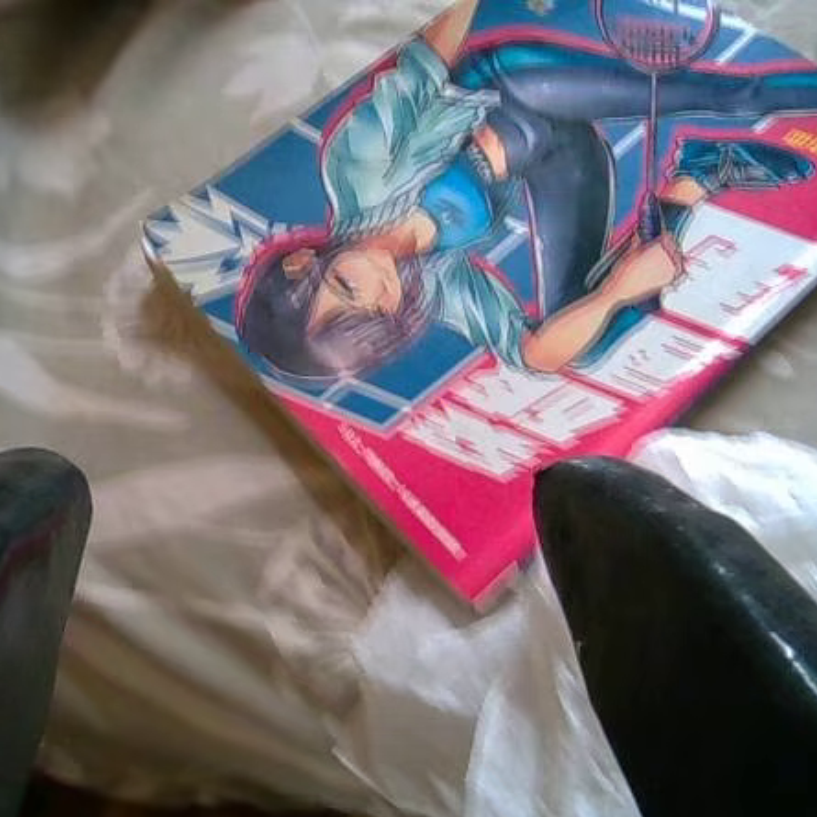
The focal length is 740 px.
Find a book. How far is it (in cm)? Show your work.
Location: (531, 296)
Opposite edges: (370, 68), (691, 401)
Apparent span = sqrt((691 - 370)^2 + (401 - 68)^2) = 463 px
Physical span ≈ 15.2 cm
Depth = focal length * physical span / apparent span = 740 * 15.2 / 463 = 24.3 cm
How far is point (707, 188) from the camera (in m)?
0.226
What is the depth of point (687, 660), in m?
0.069
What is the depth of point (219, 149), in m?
0.259
